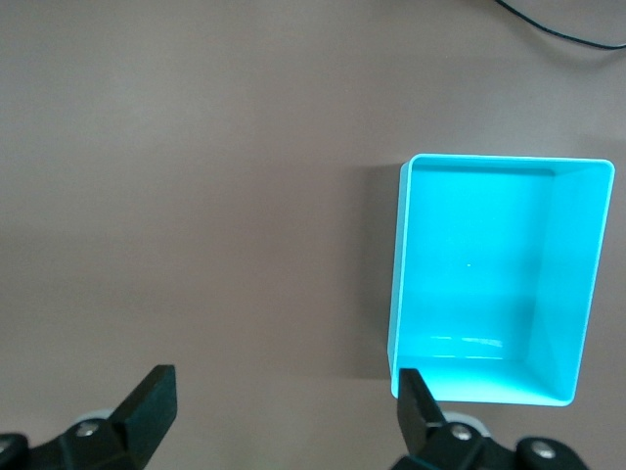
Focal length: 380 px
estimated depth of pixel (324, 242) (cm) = 57.0
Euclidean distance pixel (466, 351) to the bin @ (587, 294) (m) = 0.193
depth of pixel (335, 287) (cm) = 58.3
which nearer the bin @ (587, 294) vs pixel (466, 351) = bin @ (587, 294)
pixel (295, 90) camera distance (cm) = 53.0
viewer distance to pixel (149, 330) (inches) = 23.8
